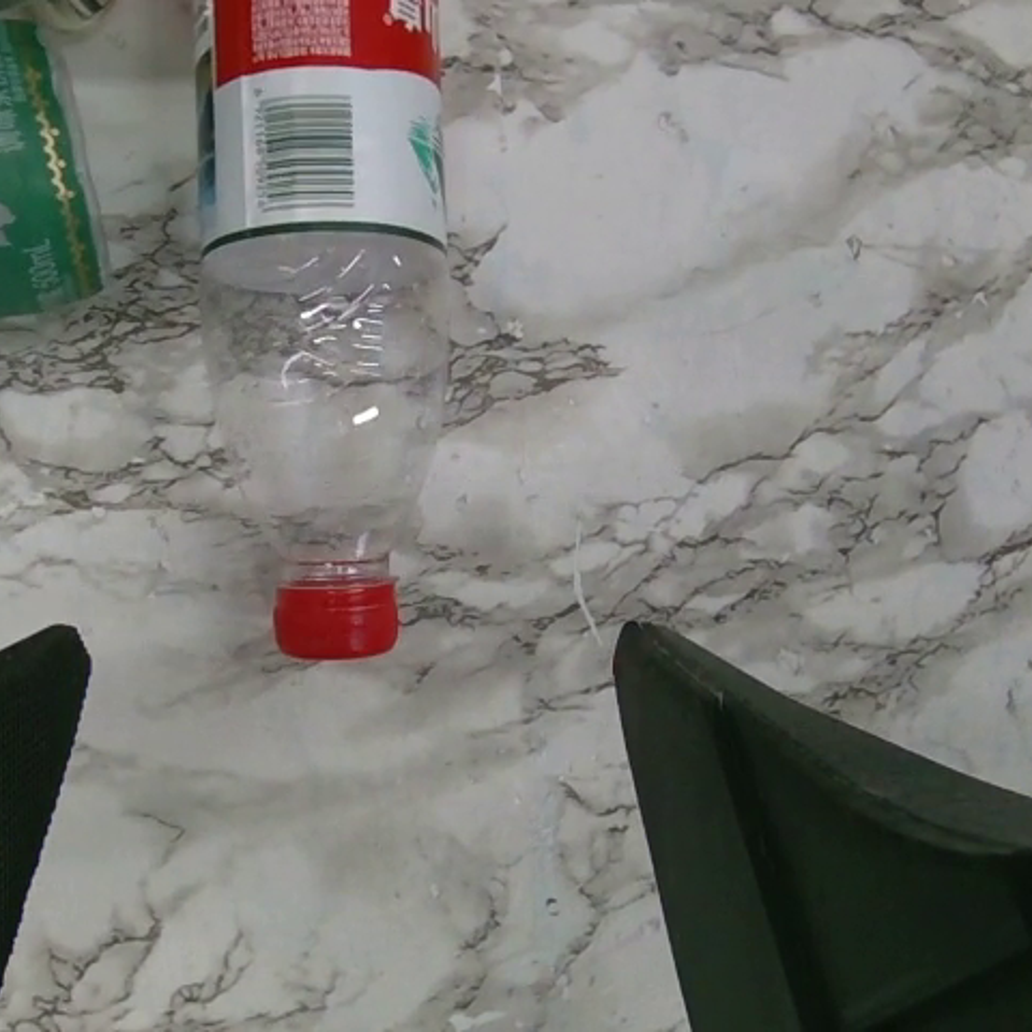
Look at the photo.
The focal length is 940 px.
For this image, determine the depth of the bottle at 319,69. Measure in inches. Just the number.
8.2
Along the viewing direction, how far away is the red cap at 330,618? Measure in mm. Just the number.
230
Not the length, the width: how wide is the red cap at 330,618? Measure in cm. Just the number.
1.9
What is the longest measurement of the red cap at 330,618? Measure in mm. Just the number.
31
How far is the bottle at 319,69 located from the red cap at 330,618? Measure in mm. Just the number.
127
